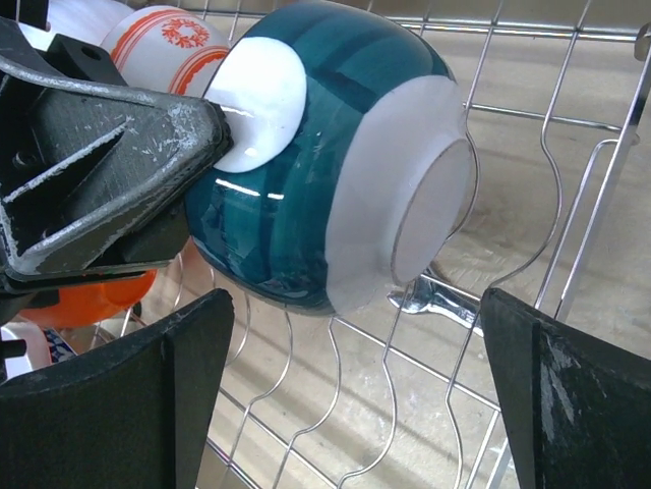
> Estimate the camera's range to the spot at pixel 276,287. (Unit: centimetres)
about 13.9 centimetres
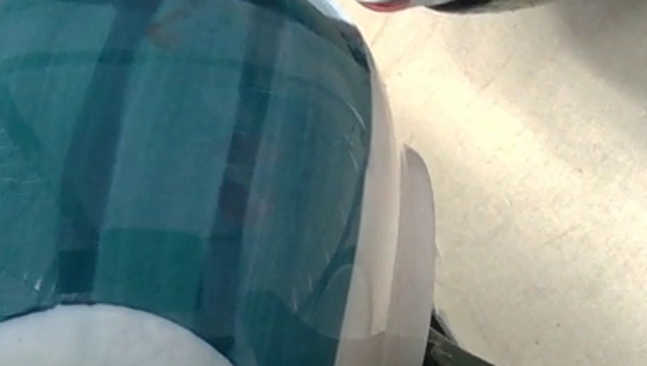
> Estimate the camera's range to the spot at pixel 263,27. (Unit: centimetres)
about 9.1 centimetres
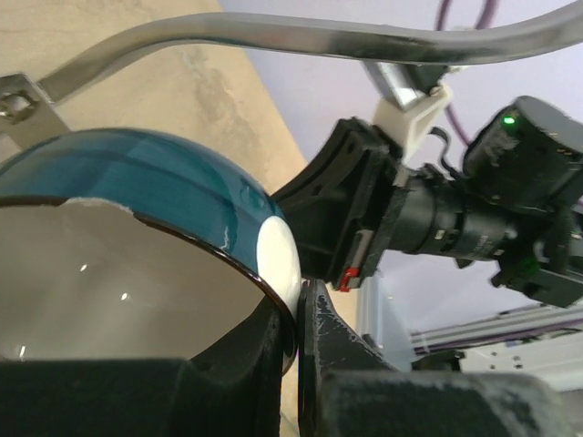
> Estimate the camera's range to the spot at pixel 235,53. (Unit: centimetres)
about 51.8 centimetres
